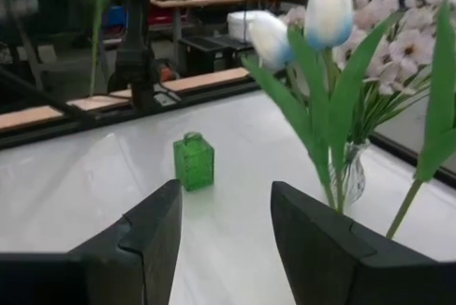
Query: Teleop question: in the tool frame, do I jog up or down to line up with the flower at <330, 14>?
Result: up
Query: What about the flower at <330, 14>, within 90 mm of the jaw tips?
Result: no
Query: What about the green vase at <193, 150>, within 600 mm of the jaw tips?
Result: yes
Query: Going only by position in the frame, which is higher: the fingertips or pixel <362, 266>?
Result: the fingertips
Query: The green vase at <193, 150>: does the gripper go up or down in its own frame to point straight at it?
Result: down
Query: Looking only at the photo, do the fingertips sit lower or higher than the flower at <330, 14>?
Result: lower
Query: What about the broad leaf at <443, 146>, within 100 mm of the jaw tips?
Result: no
